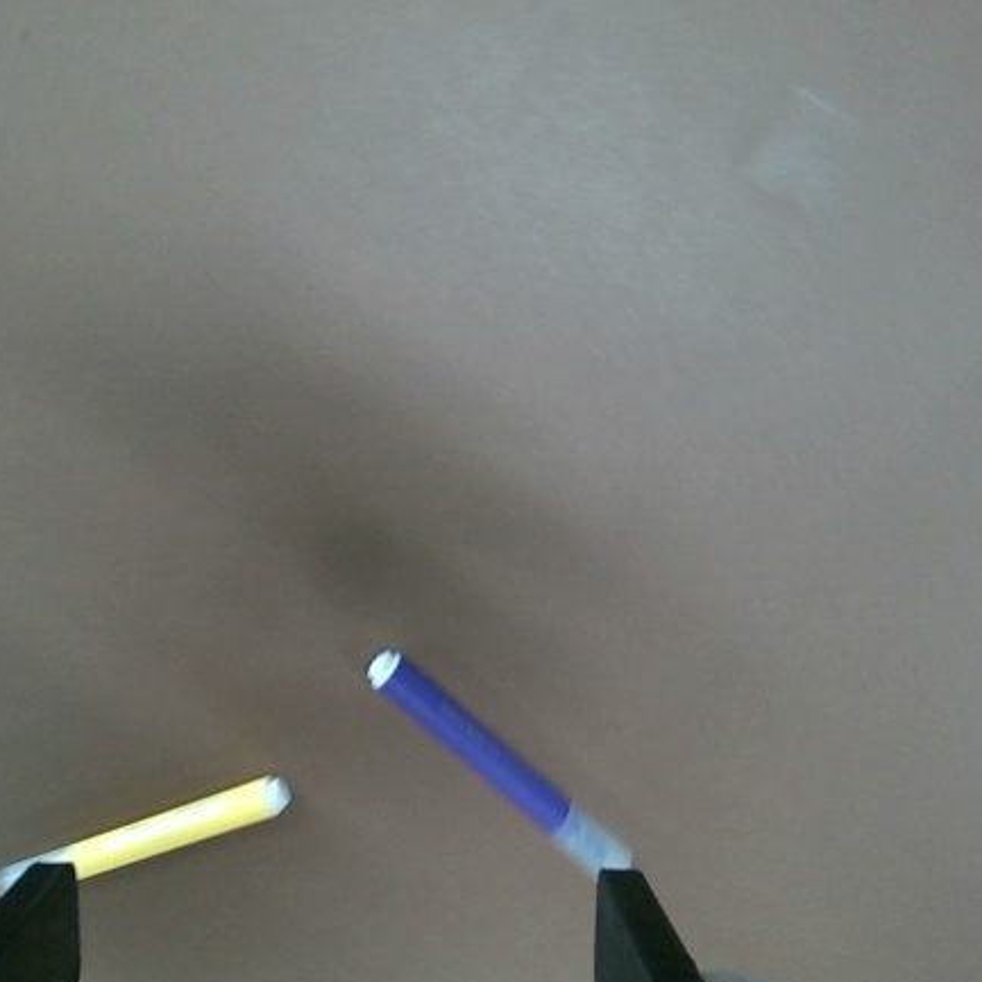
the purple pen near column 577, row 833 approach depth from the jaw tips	19 cm
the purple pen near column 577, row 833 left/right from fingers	8 cm to the right
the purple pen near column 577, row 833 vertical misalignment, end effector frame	7 cm down
